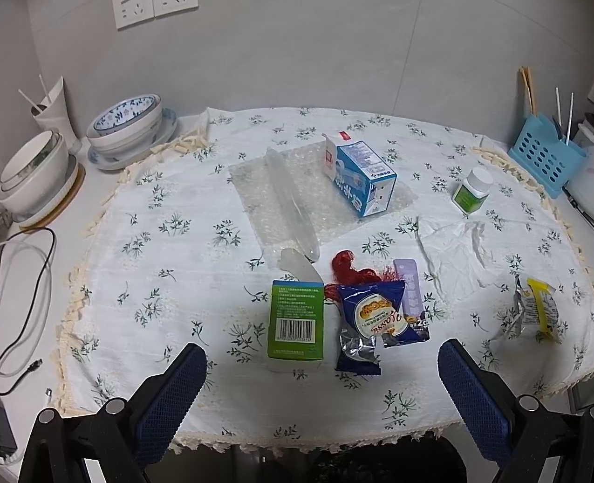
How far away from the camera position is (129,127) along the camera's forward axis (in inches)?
15.16

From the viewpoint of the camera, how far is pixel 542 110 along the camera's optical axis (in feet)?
1.459

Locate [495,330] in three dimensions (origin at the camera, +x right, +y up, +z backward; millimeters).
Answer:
(240, -104, -274)

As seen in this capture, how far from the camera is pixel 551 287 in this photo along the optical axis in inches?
11.83

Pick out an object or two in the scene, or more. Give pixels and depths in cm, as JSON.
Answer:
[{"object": "floral tablecloth", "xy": [175, 270], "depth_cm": 32.0}, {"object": "blue snack wrapper", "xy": [373, 328], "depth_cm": 25.2}, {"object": "purple sachet", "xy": [411, 295], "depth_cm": 29.8}, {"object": "crumpled tissue", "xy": [457, 253], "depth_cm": 31.8}, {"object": "blue-white carton", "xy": [362, 179], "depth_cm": 32.7}, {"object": "green box", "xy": [297, 324], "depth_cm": 23.5}]

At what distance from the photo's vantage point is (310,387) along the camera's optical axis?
0.802 ft

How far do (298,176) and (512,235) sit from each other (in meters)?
0.352

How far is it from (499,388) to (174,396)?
104mm

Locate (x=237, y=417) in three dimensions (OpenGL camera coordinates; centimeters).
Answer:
(-5.8, -15.9, -22.4)

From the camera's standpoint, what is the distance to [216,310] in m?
0.292

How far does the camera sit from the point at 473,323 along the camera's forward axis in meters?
0.281

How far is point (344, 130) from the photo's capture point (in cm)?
51.0

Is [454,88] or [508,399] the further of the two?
[454,88]

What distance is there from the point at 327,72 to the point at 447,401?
554mm

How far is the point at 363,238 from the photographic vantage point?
1.155ft

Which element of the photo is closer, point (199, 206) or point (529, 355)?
point (529, 355)

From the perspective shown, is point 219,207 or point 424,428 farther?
point 219,207

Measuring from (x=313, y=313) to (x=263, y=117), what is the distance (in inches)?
16.80
